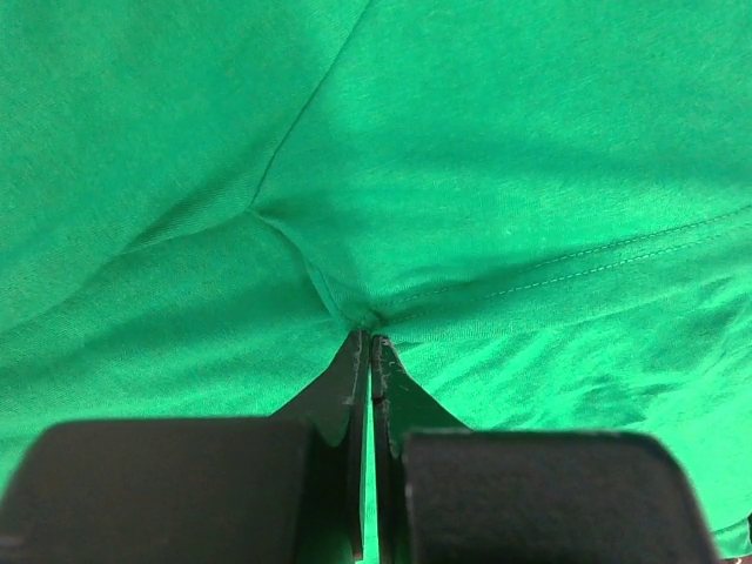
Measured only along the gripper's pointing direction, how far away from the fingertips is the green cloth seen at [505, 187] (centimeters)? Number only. 3.4
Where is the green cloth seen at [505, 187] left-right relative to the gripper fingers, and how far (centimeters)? 4.2 to the right
